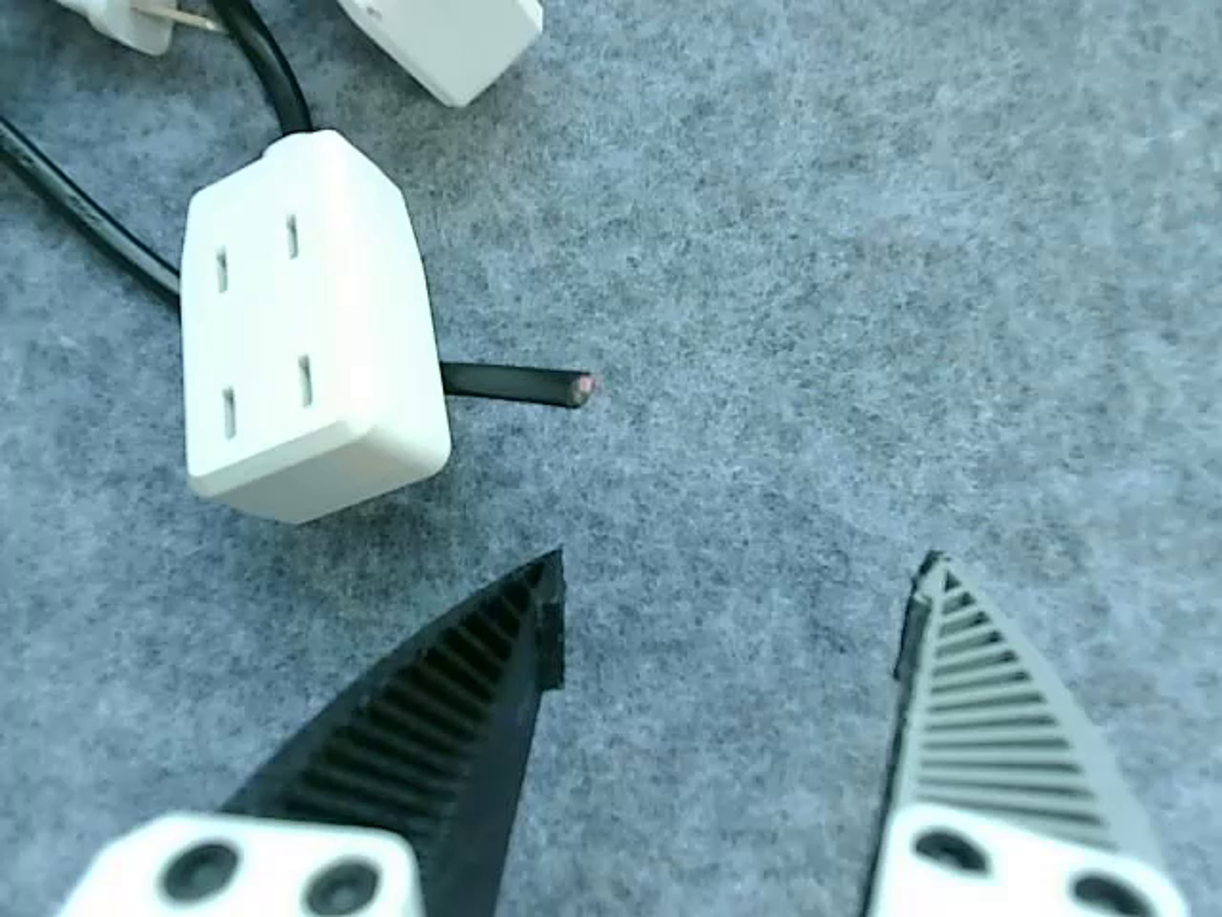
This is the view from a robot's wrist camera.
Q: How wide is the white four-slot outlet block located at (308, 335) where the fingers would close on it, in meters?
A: 0.030 m
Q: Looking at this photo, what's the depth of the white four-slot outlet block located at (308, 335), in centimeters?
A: 10.0 cm
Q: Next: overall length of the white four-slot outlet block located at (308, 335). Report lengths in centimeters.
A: 4.6 cm
